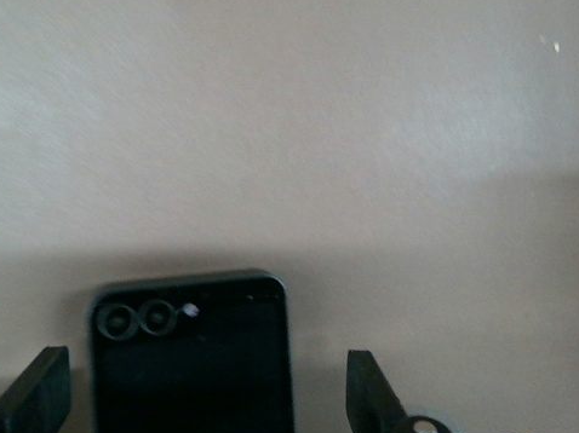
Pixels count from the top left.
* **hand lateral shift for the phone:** 4 mm to the left
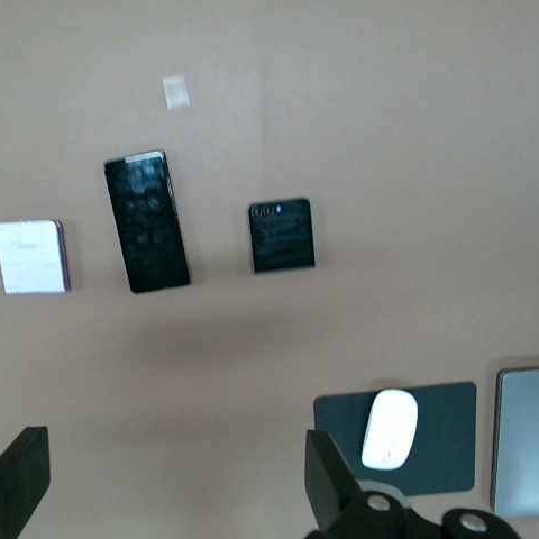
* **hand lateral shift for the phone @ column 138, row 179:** 65 mm to the left
